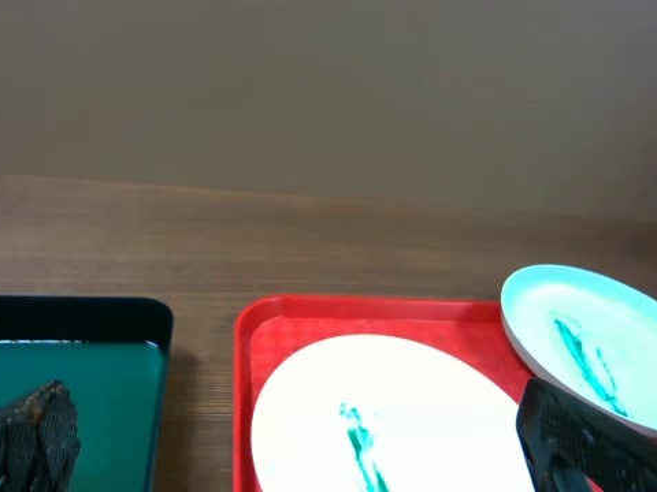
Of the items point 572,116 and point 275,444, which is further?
point 572,116

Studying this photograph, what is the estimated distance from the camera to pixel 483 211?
67.8cm

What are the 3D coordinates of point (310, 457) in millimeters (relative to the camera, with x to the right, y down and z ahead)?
(-12, 128, 269)

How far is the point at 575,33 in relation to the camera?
0.575 metres

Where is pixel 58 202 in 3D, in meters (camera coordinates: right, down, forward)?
(-0.316, -0.050, 0.496)

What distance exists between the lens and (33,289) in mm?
361

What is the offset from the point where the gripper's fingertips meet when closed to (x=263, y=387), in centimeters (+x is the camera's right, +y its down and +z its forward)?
(-3.8, 6.5, 21.3)

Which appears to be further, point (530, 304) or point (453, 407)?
point (530, 304)

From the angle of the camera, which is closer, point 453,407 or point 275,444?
point 275,444

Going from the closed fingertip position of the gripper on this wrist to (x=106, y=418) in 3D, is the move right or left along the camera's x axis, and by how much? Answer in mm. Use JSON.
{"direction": "left", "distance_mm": 130}

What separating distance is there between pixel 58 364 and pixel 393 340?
0.242 metres

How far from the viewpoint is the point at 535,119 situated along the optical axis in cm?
62.7

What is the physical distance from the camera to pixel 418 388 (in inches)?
12.88

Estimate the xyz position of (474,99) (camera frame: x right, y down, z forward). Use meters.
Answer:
(0.191, -0.194, 0.597)

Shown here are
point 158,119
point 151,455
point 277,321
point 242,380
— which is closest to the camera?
point 151,455

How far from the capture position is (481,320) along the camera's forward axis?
0.424 metres

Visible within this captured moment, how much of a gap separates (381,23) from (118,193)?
381 mm

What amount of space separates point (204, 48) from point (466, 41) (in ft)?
1.043

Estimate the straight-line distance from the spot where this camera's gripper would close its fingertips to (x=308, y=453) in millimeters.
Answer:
199

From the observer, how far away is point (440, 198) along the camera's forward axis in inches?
26.31

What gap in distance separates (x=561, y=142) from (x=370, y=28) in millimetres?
328

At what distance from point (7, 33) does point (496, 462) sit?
2.037ft

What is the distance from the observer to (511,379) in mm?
364

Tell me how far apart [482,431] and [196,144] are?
456 millimetres

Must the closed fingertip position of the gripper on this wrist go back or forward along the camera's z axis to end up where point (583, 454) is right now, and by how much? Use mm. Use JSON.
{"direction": "back", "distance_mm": 19}

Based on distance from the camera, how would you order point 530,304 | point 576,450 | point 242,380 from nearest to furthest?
1. point 576,450
2. point 242,380
3. point 530,304

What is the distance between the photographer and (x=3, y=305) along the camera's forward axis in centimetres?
28.7
